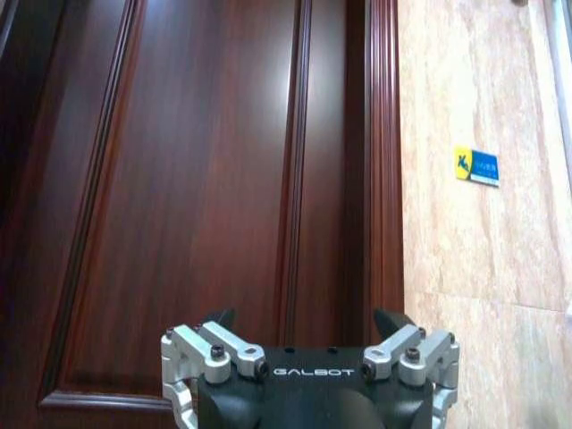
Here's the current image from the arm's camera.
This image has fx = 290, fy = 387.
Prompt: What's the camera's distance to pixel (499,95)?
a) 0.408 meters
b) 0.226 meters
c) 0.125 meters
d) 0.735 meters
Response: d)

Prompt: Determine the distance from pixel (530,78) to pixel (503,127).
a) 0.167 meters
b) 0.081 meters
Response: a)

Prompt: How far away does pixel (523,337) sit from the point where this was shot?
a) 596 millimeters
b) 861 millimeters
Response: a)

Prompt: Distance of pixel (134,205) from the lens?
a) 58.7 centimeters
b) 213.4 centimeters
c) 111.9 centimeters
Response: a)

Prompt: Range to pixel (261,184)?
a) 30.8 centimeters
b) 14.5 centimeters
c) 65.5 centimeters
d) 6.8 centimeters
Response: c)

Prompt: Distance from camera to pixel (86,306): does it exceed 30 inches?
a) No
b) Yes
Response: a)

